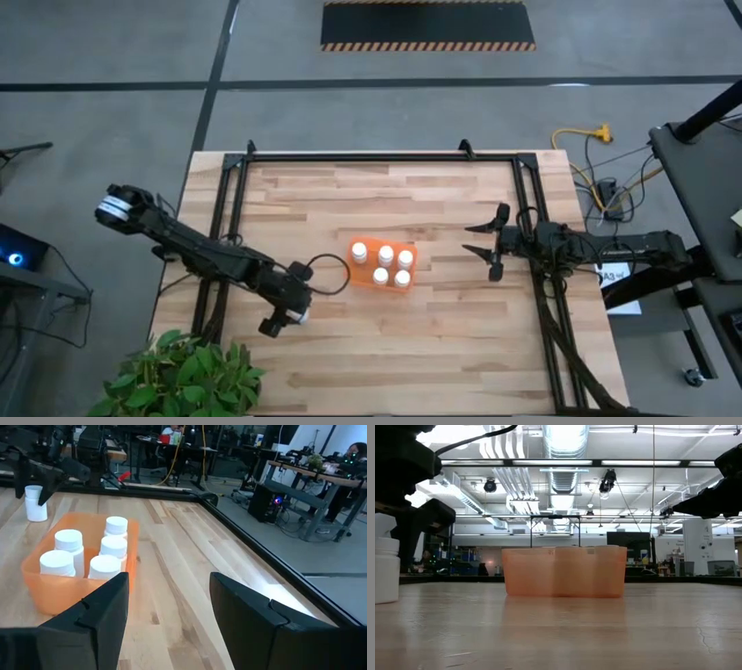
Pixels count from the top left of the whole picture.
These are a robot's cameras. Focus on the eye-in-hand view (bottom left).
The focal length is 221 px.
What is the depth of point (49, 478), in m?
0.42
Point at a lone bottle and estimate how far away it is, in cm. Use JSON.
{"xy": [35, 502], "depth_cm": 45.5}
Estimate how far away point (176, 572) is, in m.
0.39
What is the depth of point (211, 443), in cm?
387.2
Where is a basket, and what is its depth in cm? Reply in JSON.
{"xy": [67, 592], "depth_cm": 24.0}
